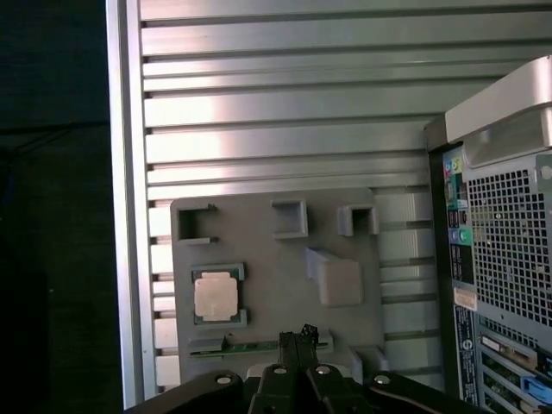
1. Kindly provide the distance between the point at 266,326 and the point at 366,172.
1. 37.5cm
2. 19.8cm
2
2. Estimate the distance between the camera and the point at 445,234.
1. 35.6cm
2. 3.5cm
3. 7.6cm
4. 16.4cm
1
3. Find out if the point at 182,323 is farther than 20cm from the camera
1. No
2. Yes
2
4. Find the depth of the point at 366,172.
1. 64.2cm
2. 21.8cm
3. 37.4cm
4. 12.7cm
3
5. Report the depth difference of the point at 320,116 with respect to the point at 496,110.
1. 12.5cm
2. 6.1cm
1
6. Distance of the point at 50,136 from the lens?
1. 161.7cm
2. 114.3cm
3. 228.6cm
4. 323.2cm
2
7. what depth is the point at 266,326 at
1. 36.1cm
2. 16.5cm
1
